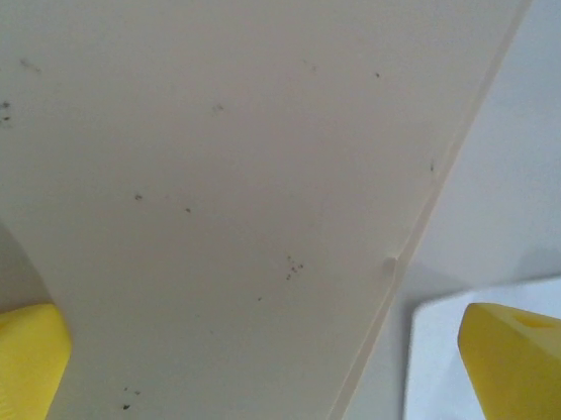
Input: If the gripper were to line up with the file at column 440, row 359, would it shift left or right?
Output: Right, judging by the image.
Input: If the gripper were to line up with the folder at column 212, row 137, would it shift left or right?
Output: Left, judging by the image.
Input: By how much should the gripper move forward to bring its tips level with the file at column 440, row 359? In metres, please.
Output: Approximately 0.030 m.
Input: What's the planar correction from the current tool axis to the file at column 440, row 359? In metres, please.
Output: To line the gripper up with the file at column 440, row 359 in its own frame, it should move 0.065 m right and 0.048 m down.
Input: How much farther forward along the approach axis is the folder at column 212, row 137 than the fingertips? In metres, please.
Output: Roughly 0.029 m ahead of the tips.
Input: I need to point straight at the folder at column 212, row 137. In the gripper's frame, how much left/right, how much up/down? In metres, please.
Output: It's 0.012 m left and 0.036 m up in the gripper's frame.
